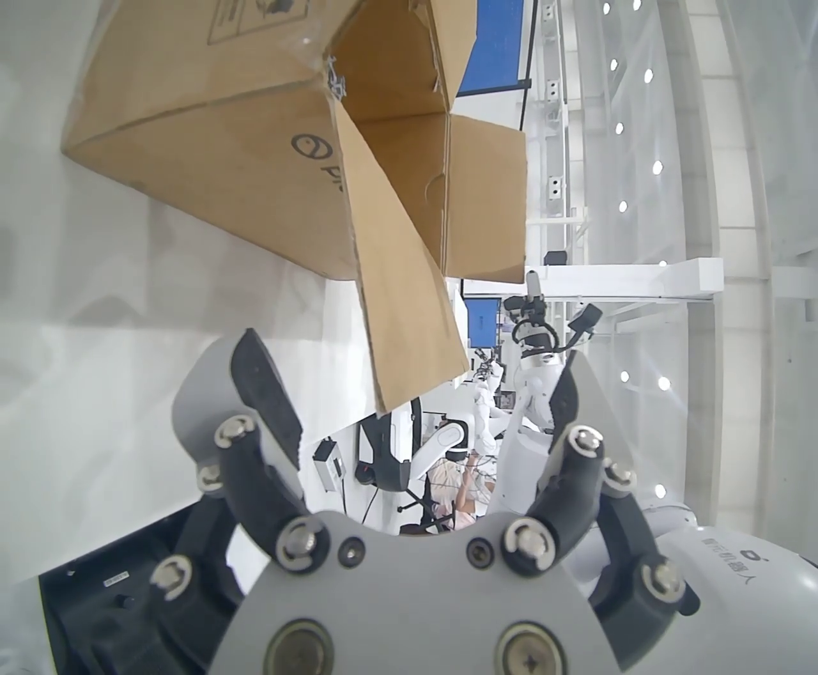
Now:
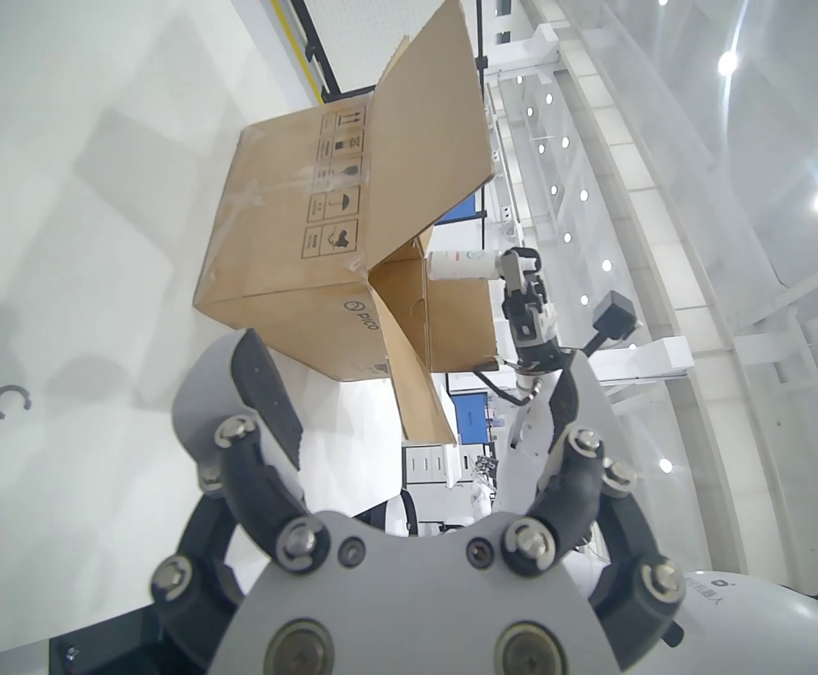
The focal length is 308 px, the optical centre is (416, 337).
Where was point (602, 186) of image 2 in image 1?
[672, 66]
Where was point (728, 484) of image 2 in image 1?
[723, 411]
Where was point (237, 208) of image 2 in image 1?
out of view
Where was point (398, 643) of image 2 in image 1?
on the gripper
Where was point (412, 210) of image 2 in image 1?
out of view
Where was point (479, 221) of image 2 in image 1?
[520, 95]
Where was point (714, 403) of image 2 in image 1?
[733, 332]
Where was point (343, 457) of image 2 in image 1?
[336, 366]
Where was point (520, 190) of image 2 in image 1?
[573, 60]
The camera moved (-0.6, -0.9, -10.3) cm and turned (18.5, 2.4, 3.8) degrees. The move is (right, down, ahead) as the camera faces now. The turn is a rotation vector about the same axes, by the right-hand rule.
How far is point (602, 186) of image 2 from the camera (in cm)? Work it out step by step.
Same point in image 1: (672, 66)
Lens distortion: too large to triangulate
Depth ≈ 528.5 cm
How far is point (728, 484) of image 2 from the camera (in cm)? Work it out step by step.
Same point in image 1: (723, 411)
Lens distortion: too large to triangulate
Depth ≈ 370.0 cm
